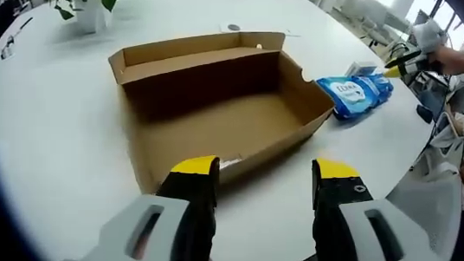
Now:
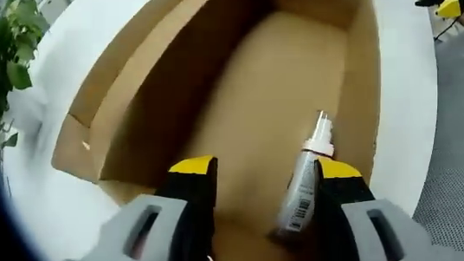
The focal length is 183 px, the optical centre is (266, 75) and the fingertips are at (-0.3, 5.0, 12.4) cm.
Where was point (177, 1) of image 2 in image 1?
[226, 46]
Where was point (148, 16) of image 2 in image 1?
[202, 43]
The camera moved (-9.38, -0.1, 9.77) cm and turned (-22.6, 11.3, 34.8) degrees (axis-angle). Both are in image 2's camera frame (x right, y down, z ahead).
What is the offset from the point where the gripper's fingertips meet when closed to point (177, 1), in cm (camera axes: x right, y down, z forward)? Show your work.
In image 1: (226, 46)
Lens distortion: too large to triangulate
Depth by eye ≈ 26.4 cm
Right of the camera ≈ -14.9 cm
Down from the camera ≈ -12.4 cm
Offset = (right, down, depth) - fingertips = (-14.9, -12.4, 26.4) - (-0.3, 5.0, 12.4) = (-14.6, -17.4, 14.0) cm
Between the fingers? no
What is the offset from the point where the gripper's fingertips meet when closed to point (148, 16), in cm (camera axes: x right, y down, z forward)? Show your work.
In image 1: (202, 43)
Lens distortion: too large to triangulate
Depth by eye ≈ 22.3 cm
Right of the camera ≈ -17.7 cm
Down from the camera ≈ -8.8 cm
Offset = (right, down, depth) - fingertips = (-17.7, -8.8, 22.3) - (-0.3, 5.0, 12.4) = (-17.4, -13.8, 9.9) cm
Between the fingers? no
